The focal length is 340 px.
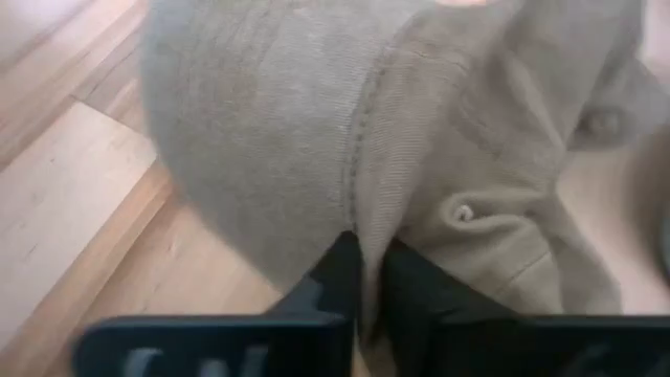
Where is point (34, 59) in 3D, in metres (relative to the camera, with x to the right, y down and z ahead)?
(-0.120, -0.053, 0.133)

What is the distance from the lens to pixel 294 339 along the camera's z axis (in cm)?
3.5

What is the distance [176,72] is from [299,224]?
68 millimetres

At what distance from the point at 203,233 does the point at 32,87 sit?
88 millimetres

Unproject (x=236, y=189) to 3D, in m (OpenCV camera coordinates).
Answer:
(-0.035, -0.001, 0.117)

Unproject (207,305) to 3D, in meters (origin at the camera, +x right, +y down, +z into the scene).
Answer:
(-0.044, 0.039, 0.115)

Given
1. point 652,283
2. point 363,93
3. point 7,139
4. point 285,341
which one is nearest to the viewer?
point 285,341

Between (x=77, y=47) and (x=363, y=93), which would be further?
(x=77, y=47)

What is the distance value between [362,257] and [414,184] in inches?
1.01

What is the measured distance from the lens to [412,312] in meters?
0.069

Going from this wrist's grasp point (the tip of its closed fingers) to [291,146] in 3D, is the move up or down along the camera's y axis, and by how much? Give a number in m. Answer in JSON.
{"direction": "up", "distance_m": 0.034}

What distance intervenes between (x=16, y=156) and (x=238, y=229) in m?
0.084

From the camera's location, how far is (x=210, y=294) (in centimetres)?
11.6

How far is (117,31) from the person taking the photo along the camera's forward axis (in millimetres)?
142

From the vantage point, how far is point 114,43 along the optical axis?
0.461 ft

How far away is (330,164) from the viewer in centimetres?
10.4

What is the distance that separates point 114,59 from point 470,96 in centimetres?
14.0

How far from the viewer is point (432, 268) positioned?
0.078 meters

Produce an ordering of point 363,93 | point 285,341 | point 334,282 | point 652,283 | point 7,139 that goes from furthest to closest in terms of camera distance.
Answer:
point 652,283
point 7,139
point 363,93
point 334,282
point 285,341

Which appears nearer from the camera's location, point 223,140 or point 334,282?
point 334,282

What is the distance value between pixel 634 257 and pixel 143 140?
211 millimetres

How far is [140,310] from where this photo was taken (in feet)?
0.365

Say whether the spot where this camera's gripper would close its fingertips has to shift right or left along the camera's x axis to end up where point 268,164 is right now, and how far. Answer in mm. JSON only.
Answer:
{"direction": "left", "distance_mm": 33}

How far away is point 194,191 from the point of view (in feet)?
0.406

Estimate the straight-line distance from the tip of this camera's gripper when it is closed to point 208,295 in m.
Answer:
0.057

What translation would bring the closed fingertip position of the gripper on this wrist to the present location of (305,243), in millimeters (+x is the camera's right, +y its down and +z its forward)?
(-21, -2, 4)

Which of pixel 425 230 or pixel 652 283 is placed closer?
pixel 425 230
